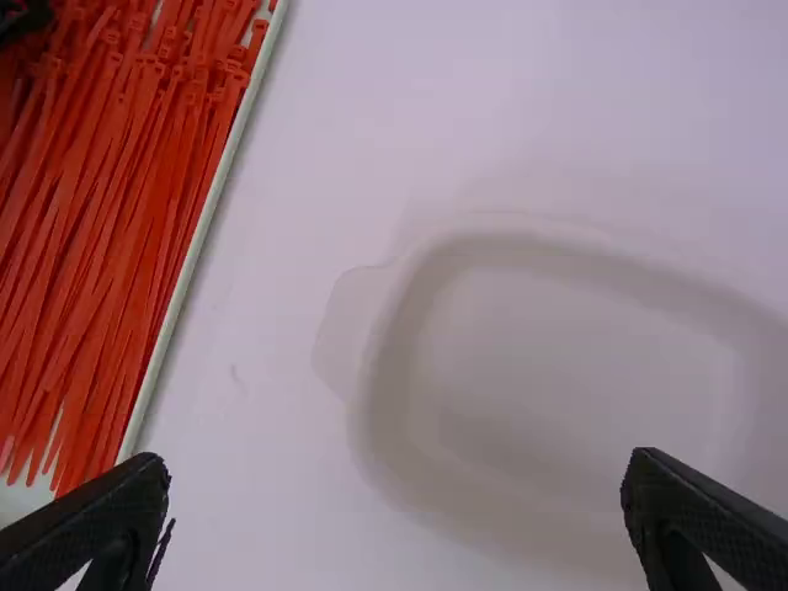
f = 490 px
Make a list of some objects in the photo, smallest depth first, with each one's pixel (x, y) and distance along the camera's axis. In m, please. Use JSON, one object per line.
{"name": "white plastic container", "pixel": [499, 377], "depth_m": 0.244}
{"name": "red zip tie", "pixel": [237, 53], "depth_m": 0.286}
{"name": "red zip tie", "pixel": [214, 44], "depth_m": 0.288}
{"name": "red zip tie", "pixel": [260, 27], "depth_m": 0.290}
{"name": "red zip tie", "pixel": [202, 16], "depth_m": 0.292}

